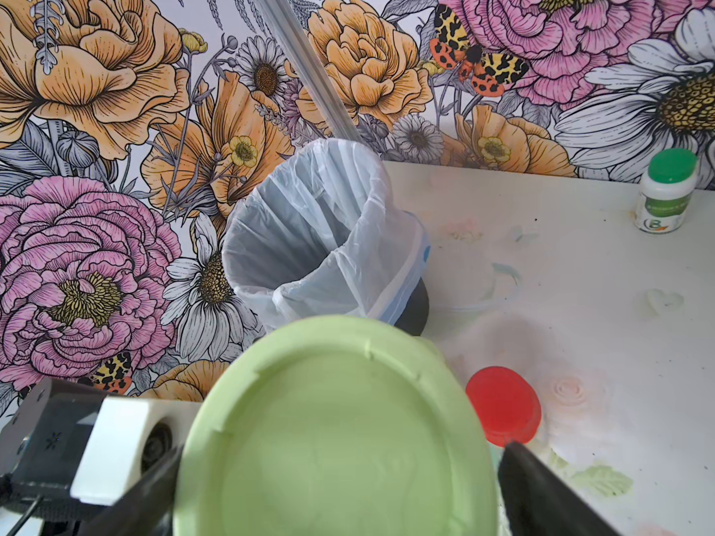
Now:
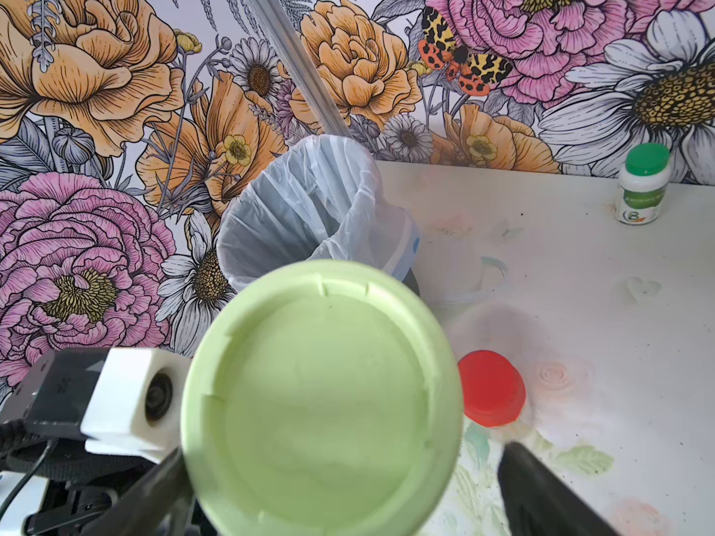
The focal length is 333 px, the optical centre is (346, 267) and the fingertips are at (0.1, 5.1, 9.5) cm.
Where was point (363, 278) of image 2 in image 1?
[382, 345]
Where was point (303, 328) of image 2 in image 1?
[316, 391]
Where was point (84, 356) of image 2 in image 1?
[77, 405]
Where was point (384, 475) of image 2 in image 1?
out of view
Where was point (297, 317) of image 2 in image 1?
[309, 377]
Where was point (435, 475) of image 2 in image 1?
out of view
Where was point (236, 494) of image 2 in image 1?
out of view
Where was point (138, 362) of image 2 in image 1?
[134, 416]
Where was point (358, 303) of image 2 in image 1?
[376, 373]
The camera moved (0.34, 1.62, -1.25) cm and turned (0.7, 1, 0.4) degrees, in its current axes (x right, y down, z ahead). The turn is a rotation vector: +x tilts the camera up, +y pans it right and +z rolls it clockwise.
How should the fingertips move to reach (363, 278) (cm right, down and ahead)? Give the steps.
In image 1: (382, 345)
Lens distortion: small
With the camera's turn undone = (382, 345) rotated by (-0.7, -1, -0.4) degrees = (377, 349)
Disparity in y = 349 - 278 = 71 px
Pixels from centre = 349 - 267 = 82 px
Depth = (focal length · move down - pixels from centre · move ahead) / disparity = (333 · 1.62 - 82 · (-1.25)) / 71 = (539.46 - (-102.5)) / 71 = 641.96 / 71 = 9.0 cm
Right of the camera = (x - centre x) · depth / focal length = (363 - 346) · 9.0 / 333 = 0.5 cm
Down from the camera = (y - centre y) · depth / focal length = (278 - 267) · 9.0 / 333 = 0.3 cm
Offset = (right, down, depth) - fingertips = (0.5, 0.3, 9.0) - (0.1, 5.1, 9.5) = (0.4, -4.8, -0.5) cm
Between the fingers? no
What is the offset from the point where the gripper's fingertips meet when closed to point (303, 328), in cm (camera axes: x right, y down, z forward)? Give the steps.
In image 1: (316, 391)
Lens distortion: small
With the camera's turn undone = (316, 391) rotated by (-0.7, -1, -0.4) degrees = (311, 396)
Disparity in y = 396 - 328 = 68 px
Pixels from centre = 396 - 267 = 129 px
Depth = (focal length · move down - pixels from centre · move ahead) / disparity = (333 · 1.62 - 129 · (-1.25)) / 68 = (539.46 - (-161.25)) / 68 = 700.71 / 68 = 10.3 cm
Right of the camera = (x - centre x) · depth / focal length = (303 - 346) · 10.3 / 333 = -1.3 cm
Down from the camera = (y - centre y) · depth / focal length = (328 - 267) · 10.3 / 333 = 1.9 cm
Offset = (right, down, depth) - fingertips = (-1.3, 1.9, 10.3) - (0.1, 5.1, 9.5) = (-1.4, -3.2, 0.8) cm
Between the fingers? no
